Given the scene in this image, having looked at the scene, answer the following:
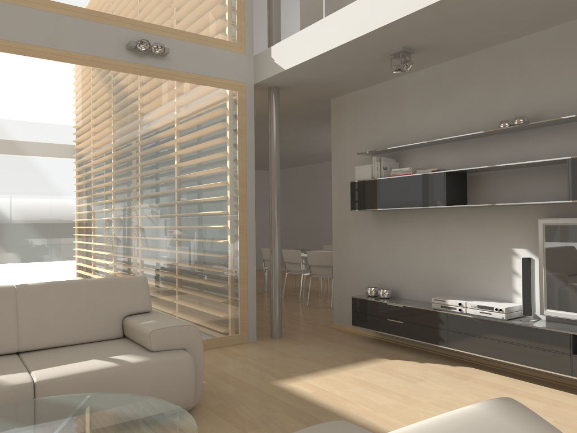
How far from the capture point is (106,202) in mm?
4380

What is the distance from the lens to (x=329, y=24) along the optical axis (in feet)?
14.0

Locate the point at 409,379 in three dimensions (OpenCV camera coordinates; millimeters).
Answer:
(944, 1270, 3903)

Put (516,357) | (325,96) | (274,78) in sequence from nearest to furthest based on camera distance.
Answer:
(516,357), (274,78), (325,96)

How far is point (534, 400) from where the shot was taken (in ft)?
11.2

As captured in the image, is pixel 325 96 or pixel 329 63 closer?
pixel 329 63

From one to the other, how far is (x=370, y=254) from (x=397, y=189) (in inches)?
39.0

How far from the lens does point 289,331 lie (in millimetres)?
5667

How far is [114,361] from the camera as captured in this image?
9.65 ft

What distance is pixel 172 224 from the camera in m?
4.72

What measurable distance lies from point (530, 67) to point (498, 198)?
41.8 inches

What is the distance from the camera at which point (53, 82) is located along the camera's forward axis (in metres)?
4.15

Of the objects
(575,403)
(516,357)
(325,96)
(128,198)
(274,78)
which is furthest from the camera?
(325,96)

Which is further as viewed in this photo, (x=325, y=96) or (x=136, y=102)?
(x=325, y=96)

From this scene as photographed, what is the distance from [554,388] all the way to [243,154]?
11.3 ft

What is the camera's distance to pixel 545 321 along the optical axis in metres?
3.78

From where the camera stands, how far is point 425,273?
4.81 m

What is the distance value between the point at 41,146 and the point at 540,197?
4.01 m

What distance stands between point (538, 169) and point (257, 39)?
6.16 m

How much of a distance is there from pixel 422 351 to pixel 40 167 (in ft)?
12.3

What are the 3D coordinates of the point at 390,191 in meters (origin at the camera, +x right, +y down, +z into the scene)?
(0.98, -0.24, 4.77)

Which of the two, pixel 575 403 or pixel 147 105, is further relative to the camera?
pixel 147 105

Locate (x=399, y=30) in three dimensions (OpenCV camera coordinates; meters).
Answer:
(0.85, -1.43, 3.84)
